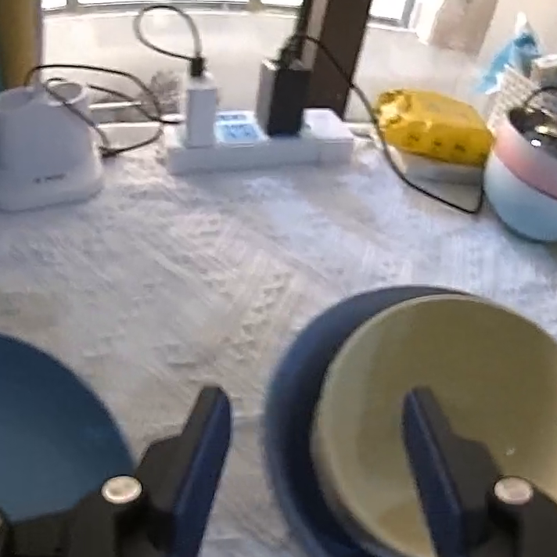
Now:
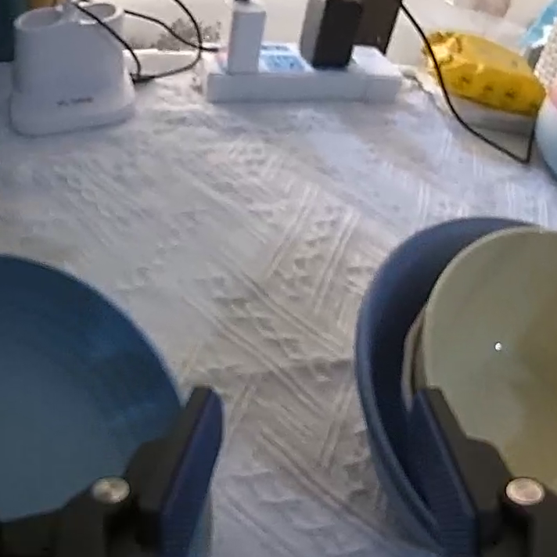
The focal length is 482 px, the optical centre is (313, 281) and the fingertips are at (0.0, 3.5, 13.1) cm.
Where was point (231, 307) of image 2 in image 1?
[184, 372]
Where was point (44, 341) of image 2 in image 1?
[22, 404]
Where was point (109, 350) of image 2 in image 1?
[75, 415]
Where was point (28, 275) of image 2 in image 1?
[6, 349]
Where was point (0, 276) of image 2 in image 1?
out of view
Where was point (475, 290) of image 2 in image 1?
[381, 357]
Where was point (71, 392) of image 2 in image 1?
[46, 447]
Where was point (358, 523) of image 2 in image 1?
out of view
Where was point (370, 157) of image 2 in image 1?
[319, 222]
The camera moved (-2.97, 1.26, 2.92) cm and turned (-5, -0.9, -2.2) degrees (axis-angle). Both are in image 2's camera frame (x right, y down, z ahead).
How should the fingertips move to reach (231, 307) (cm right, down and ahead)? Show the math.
Match in image 1: (184, 372)
Lens distortion: too large to triangulate
Depth ≈ 24.0 cm
Right of the camera = (x - centre x) · depth / focal length = (231 - 313) · 24.0 / 482 = -4.1 cm
Down from the camera = (y - centre y) · depth / focal length = (307 - 281) · 24.0 / 482 = 1.3 cm
From the fingertips = (right, down, depth) - fingertips = (-4.1, 1.3, 24.0) - (0.0, 3.5, 13.1) = (-4.1, -2.2, 10.9) cm
Would the fingertips close on that exact spot? no
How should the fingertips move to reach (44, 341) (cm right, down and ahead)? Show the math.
Match in image 1: (22, 404)
Lens distortion: too large to triangulate
Depth ≈ 18.4 cm
Right of the camera ≈ -11.7 cm
Down from the camera ≈ 2.6 cm
From the fingertips = (right, down, depth) - fingertips = (-11.7, 2.6, 18.4) - (0.0, 3.5, 13.1) = (-11.7, -0.9, 5.3) cm
Would the fingertips close on that exact spot? no
